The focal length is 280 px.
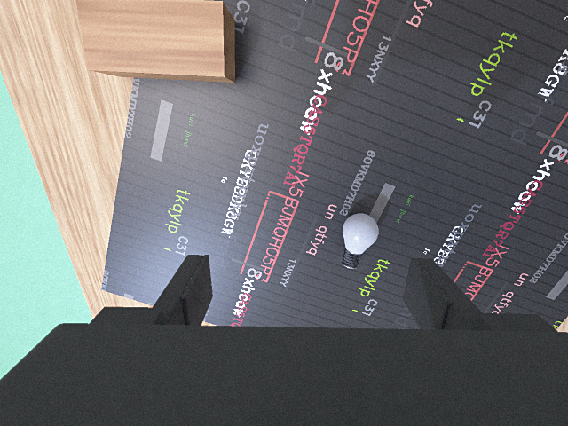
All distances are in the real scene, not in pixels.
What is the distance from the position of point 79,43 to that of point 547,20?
307 millimetres

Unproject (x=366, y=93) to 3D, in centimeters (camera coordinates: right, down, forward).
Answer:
(5.8, -8.3, 19.2)

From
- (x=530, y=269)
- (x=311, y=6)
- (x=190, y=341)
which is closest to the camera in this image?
(x=190, y=341)

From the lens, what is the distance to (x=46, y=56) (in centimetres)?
19.3

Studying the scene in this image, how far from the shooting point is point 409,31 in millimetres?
179

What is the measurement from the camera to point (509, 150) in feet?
0.661

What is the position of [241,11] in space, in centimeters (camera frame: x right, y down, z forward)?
(-2.7, -13.0, 17.8)

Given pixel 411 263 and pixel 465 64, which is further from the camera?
pixel 465 64

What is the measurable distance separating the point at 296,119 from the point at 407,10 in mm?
95

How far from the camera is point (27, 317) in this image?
1.130 metres

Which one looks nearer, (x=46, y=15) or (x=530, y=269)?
(x=46, y=15)

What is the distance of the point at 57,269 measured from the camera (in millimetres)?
1047

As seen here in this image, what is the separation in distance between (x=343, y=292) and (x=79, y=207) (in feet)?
0.779

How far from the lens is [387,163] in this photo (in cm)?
20.8

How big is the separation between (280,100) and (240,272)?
0.144 meters

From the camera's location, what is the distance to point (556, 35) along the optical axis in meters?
0.177

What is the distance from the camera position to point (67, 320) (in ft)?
3.704
